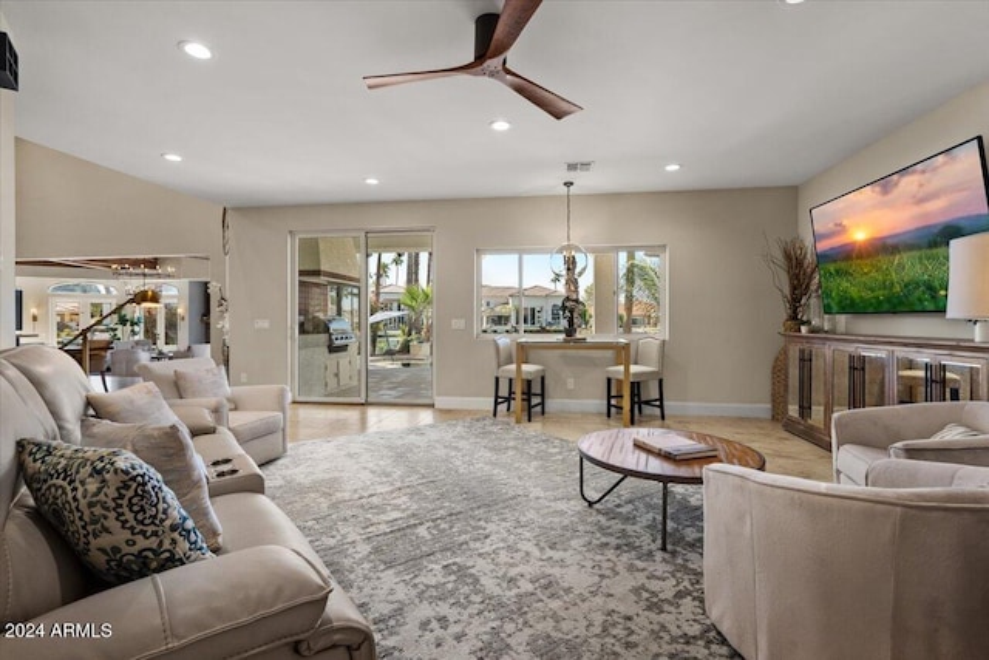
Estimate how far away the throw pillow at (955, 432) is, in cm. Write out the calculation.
Opposite edges: (931, 436), (988, 434)
Physical span: about 26.1 cm
Apparent span = sqrt((988 - 931)^2 + (436 - 434)^2) = 57 px
Focal length: about 470 px
Distance = focal length * physical span / apparent span = 470 * 26.1 / 57 = 215.2 cm
